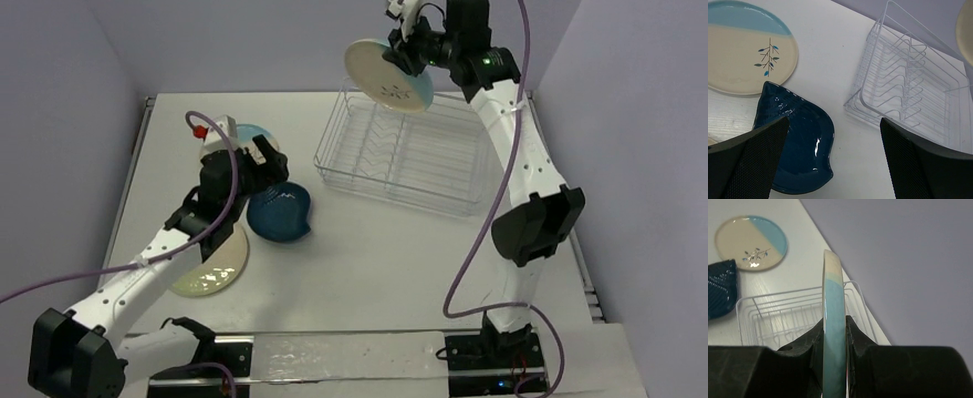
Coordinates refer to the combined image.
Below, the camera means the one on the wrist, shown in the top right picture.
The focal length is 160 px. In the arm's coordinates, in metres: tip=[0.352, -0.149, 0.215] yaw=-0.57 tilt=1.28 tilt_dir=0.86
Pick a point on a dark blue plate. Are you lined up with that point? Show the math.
Dark blue plate: at (797, 145)
Where the gripper would land if lowered straight down: (795, 140)
Gap right in the image ≈ 0.005 m
Gap up in the image ≈ -0.008 m
Image right, in the arm's axes = (cos(yaw), sin(yaw)) = (cos(-0.57), sin(-0.57)) = (0.842, -0.540)
Image up, in the arm's axes = (-sin(yaw), cos(yaw)) = (0.540, 0.842)
Move = gap right * image right + gap up * image up = 0.005 * (0.842, -0.540) + (-0.008) * (0.540, 0.842) = (0.000, -0.009) m
Goal = tip + move = (0.352, -0.149) + (0.000, -0.009) = (0.352, -0.158) m
Distance to move = sqrt(0.000^2 + (-0.009)^2) = 0.009 m
Lined up (within 0.02 m)? 0.009 < 0.02, so yes
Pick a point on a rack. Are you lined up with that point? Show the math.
Rack: at (911, 95)
Where the gripper would land if lowered straight down: (795, 140)
Gap right in the image ≈ 0.339 m
Gap up in the image ≈ 0.160 m
Image right, in the arm's axes = (cos(yaw), sin(yaw)) = (cos(-0.57), sin(-0.57)) = (0.842, -0.540)
Image up, in the arm's axes = (-sin(yaw), cos(yaw)) = (0.540, 0.842)
Move = gap right * image right + gap up * image up = 0.339 * (0.842, -0.540) + 0.160 * (0.540, 0.842) = (0.372, -0.048) m
Goal = tip + move = (0.352, -0.149) + (0.372, -0.048) = (0.724, -0.197) m
Distance to move = sqrt(0.372^2 + (-0.048)^2) = 0.375 m
Lined up (within 0.02 m)? 0.375 >= 0.02, so no
